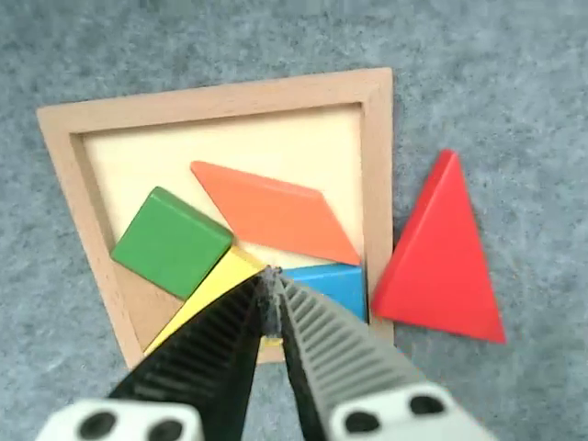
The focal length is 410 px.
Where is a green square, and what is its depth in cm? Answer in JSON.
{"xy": [172, 243], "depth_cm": 16.1}
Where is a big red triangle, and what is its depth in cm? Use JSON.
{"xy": [434, 285], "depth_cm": 16.1}
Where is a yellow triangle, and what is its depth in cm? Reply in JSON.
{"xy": [237, 265], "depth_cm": 16.4}
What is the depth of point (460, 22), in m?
0.14
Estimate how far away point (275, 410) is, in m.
0.21
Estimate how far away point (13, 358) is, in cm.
19.9
